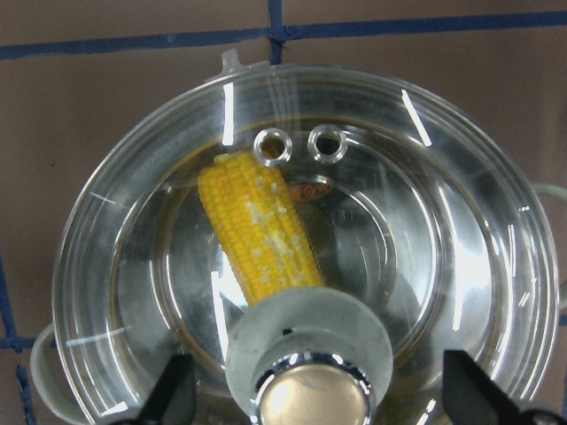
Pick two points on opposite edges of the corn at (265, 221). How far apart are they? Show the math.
Real size ~ 4.8 cm
Edge pixels: (219, 240), (294, 211)
Apparent size = sqrt((294 - 219)**2 + (240 - 211)**2) = 80 px
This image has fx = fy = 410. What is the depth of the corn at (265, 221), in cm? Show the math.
Distance from the camera = focal length * real size / apparent size = 410 * 4.8 / 80 = 24.6 cm
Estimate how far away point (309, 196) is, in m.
0.285
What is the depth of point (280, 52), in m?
0.306
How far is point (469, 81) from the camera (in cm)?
30.7
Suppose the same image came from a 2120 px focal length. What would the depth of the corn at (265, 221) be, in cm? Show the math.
Distance from the camera = focal length * real size / apparent size = 2120 * 4.8 / 80 = 127.2 cm
